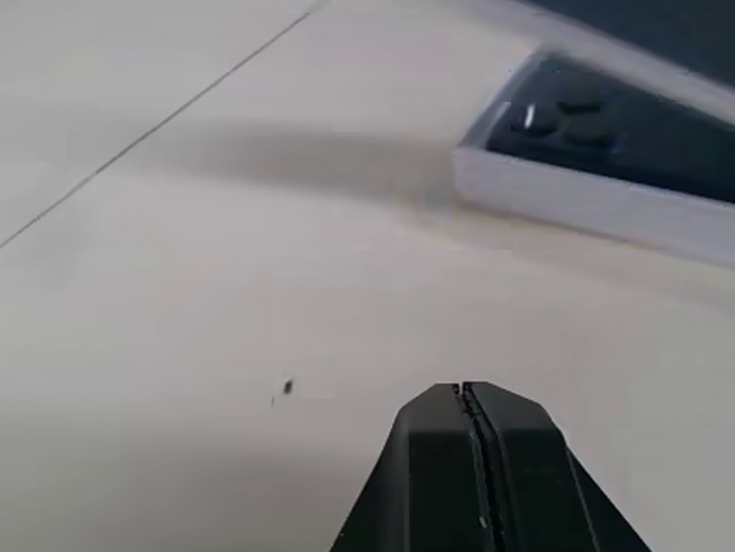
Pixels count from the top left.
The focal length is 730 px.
* **the white box at (726, 232) observed depth:** 8 inches
* **pixel (580, 488) depth:** 3 inches
* **pixel (580, 488) / pixel (693, 236) distance:** 6 inches
* **depth reading for pixel (467, 250):** 9 inches
* **pixel (208, 91) distance from lens:** 12 inches
* **distance from camera to pixel (406, 436):** 3 inches
